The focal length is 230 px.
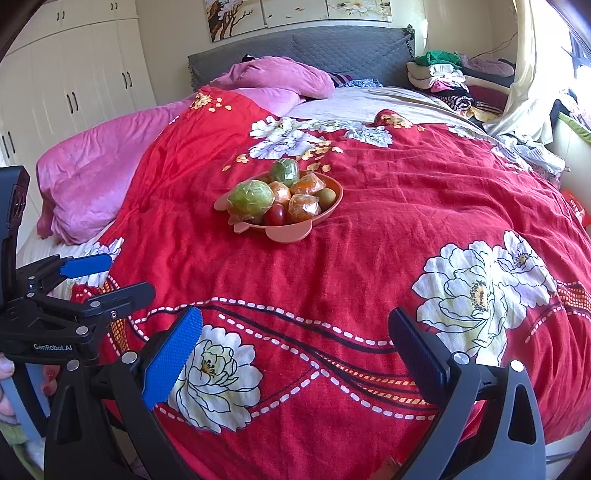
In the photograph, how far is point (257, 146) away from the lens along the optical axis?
0.454 meters

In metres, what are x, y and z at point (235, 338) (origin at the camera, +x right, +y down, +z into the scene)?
(-0.048, 0.079, 0.170)

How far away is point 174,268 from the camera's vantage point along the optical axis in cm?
23.9

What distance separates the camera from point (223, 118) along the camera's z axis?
487 millimetres

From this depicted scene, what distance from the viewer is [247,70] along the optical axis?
0.790 metres

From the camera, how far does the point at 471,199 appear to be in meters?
0.240

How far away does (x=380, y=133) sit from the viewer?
438 mm

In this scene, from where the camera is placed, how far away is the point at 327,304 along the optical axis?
178 mm

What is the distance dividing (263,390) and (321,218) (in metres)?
0.172

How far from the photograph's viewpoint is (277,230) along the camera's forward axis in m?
0.234

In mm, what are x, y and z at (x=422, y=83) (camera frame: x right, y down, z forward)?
(952, -1175, 1250)

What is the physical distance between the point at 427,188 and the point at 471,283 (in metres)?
0.162

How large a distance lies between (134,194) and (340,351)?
462 mm

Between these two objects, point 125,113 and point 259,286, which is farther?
point 125,113

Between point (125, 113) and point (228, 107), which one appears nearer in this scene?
point (228, 107)

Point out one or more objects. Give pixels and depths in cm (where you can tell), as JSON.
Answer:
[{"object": "red packet", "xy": [577, 213]}, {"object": "red tomato", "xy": [275, 215], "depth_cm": 25.8}, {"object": "small kiwi", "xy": [328, 196], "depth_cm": 26.5}]

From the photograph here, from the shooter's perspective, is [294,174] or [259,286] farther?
[294,174]

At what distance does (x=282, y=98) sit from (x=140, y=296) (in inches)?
32.87
